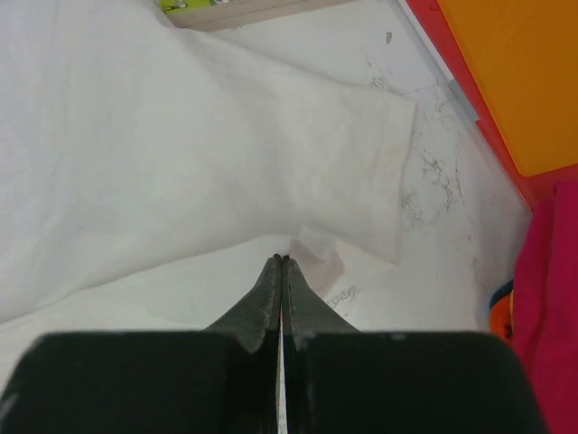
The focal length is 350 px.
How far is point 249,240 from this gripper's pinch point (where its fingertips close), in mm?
153

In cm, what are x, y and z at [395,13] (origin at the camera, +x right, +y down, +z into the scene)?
(10.3, -19.6, 33.6)

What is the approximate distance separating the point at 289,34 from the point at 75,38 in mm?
218

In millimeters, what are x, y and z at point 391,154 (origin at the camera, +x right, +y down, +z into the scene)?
(90, -55, 305)

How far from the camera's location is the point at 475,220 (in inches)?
11.33

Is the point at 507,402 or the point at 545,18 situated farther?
the point at 545,18

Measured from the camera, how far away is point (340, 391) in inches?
1.21

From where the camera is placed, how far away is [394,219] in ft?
0.96

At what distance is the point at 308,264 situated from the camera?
28.3cm

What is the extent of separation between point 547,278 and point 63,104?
0.42 meters

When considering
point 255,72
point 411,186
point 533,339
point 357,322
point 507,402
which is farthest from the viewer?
point 255,72

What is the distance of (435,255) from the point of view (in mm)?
284

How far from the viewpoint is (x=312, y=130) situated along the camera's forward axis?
315 mm

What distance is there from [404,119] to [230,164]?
0.520ft

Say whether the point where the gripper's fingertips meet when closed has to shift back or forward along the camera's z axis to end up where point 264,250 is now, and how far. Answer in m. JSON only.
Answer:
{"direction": "forward", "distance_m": 0.147}

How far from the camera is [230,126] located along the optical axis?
323 millimetres

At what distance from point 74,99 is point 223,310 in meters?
0.25

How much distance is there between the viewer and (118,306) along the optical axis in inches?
11.55

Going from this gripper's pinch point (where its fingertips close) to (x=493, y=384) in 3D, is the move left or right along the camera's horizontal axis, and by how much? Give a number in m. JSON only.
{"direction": "right", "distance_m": 0.020}

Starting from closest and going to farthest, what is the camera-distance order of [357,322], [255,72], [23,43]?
[357,322] < [255,72] < [23,43]

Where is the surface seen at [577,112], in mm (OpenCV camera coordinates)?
(233, -85, 281)

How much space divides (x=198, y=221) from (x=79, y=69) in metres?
0.20

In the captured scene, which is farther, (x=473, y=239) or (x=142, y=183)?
(x=142, y=183)

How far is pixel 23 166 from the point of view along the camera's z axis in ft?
1.07

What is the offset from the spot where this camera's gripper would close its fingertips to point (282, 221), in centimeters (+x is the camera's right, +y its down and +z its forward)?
(-0.2, -1.8, 15.0)

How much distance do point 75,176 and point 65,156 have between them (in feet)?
0.08
